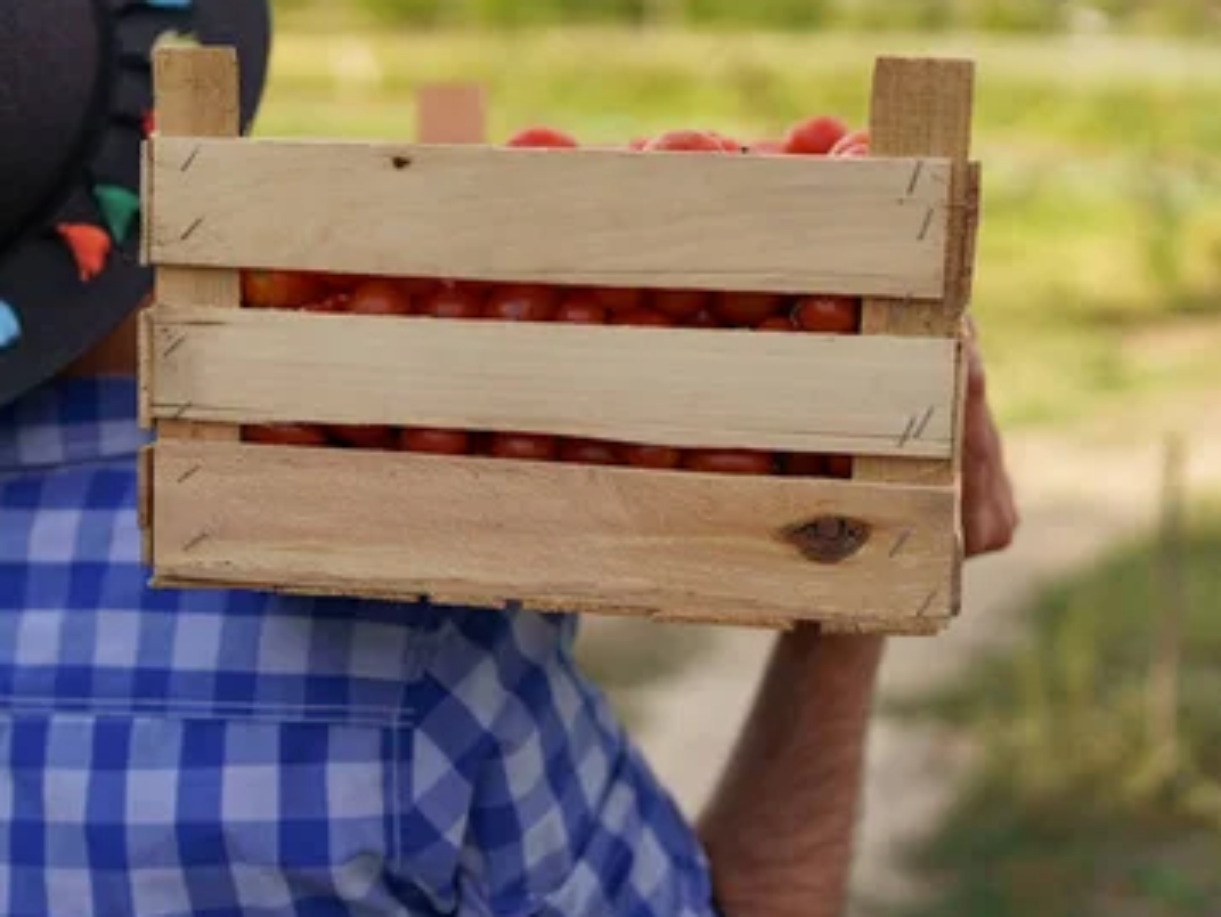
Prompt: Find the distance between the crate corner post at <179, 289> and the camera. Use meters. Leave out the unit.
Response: 1.473

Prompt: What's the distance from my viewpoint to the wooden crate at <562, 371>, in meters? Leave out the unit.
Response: 1.436

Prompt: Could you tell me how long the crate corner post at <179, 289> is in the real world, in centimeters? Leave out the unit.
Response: 25.1

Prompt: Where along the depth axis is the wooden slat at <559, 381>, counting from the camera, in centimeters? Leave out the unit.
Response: 143.6

